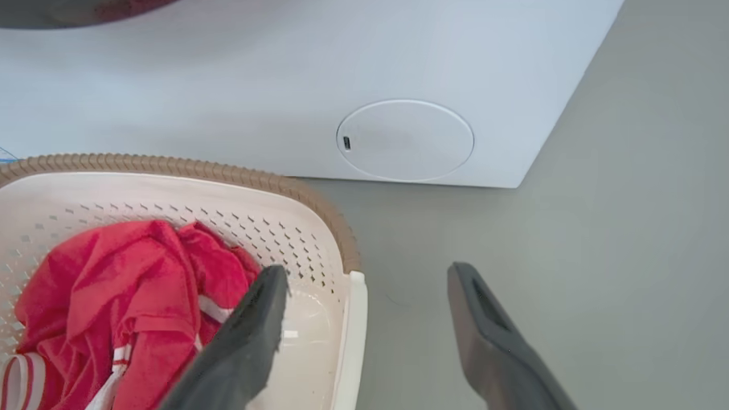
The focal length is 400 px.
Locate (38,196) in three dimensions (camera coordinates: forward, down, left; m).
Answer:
(0.279, -0.006, 0.236)

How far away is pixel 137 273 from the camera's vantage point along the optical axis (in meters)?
0.27

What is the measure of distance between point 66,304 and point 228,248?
4.85 inches

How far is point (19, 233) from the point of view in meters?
0.28

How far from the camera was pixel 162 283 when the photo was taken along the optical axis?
0.27 metres

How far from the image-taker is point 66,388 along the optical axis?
0.822 ft

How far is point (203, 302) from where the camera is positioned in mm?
287

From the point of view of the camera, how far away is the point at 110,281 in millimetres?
267

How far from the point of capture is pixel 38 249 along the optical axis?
0.29 m

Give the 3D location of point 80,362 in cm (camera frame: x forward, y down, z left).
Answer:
(26.1, 10.9, 19.8)

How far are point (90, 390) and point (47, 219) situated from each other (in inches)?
5.29

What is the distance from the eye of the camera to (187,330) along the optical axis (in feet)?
0.84

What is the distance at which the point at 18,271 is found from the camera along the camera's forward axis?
0.28 meters

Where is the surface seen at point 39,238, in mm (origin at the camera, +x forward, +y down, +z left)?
(289, 25, 245)

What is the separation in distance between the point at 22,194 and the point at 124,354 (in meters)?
0.14
